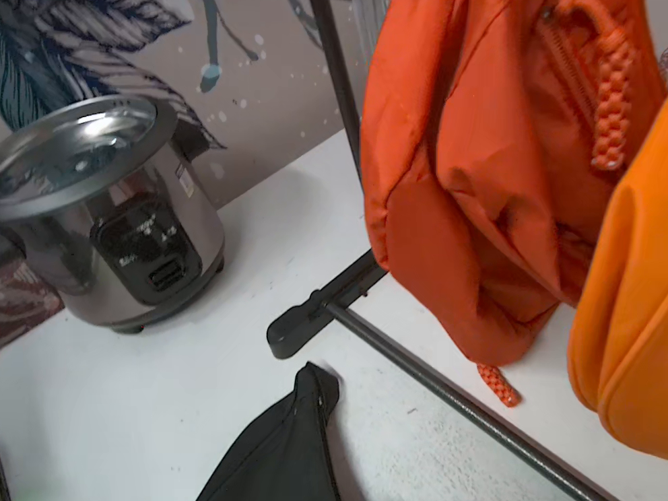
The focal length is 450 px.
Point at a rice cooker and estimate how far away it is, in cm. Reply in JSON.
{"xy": [101, 221], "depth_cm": 40.5}
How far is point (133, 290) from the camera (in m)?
0.448
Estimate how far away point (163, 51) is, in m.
0.604
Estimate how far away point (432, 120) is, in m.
0.209
